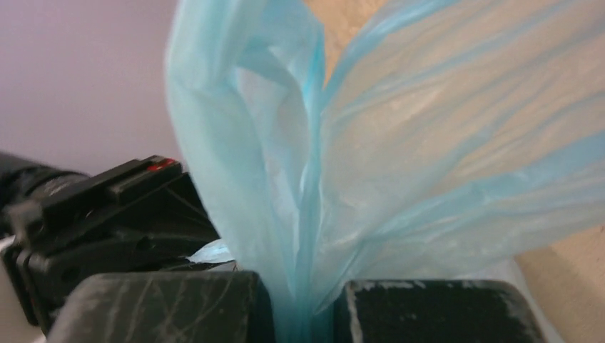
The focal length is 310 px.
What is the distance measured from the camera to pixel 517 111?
0.220 m

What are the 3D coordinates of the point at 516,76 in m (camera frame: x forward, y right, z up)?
(0.227, 0.154, 0.073)

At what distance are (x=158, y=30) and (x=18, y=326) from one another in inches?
21.28

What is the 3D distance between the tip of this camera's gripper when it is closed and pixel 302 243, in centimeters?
3.8

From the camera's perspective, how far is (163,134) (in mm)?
682

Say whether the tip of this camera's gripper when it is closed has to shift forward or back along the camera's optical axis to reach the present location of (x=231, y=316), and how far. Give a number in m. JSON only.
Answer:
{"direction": "back", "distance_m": 0.117}

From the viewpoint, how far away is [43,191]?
0.167m

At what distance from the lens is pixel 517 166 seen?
0.685 ft

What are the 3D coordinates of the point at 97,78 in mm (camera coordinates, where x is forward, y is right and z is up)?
(558, -384, 177)

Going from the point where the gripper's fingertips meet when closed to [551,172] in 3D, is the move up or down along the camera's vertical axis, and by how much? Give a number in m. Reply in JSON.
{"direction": "up", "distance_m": 0.028}

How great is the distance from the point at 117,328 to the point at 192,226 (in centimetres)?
16.0

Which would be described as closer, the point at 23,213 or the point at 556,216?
the point at 23,213

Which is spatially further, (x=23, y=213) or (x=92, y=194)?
(x=92, y=194)

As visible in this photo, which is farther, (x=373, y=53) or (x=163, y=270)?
(x=373, y=53)

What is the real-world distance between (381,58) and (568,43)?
0.137 metres

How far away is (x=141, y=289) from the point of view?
0.033m

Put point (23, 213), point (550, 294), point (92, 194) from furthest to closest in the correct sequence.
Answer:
point (550, 294)
point (92, 194)
point (23, 213)

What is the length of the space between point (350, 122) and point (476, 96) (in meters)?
0.099

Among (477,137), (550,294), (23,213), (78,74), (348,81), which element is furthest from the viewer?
(78,74)

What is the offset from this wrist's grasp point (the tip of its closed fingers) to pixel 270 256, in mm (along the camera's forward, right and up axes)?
(-51, -10, 1)

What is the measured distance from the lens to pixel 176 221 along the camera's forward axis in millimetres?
181

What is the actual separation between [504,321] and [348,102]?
0.834 ft

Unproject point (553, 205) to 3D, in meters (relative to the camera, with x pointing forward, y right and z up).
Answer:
(0.192, 0.154, -0.019)

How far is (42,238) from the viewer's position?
0.141 meters

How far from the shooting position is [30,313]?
147 mm

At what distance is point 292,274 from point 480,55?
0.811 ft

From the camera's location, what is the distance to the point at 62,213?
148mm
